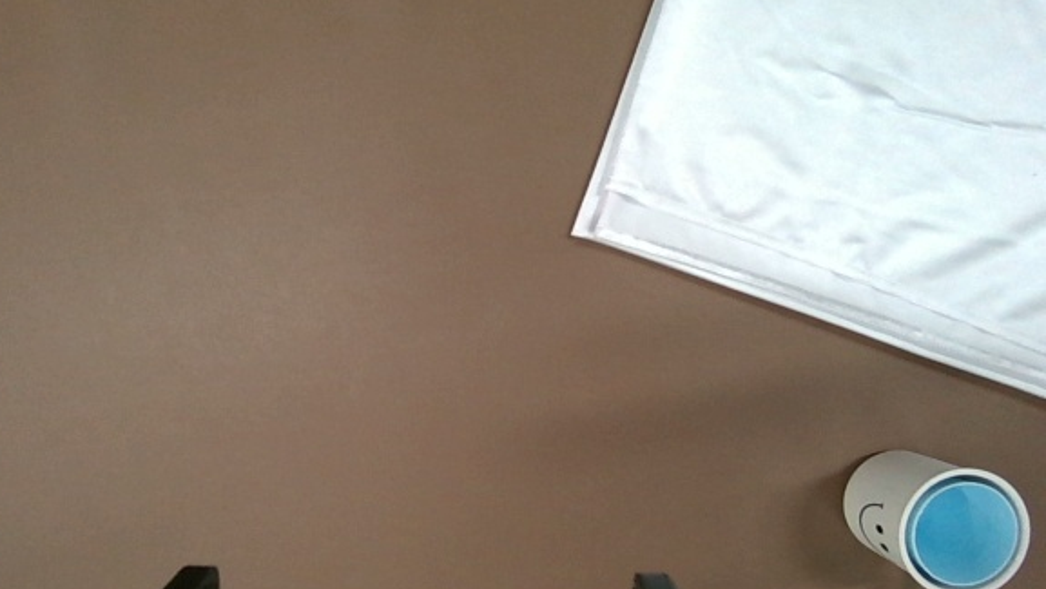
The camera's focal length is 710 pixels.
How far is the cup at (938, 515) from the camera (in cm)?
50.8
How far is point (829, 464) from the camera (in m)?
0.58
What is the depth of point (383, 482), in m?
0.58
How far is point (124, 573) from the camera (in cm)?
57.7
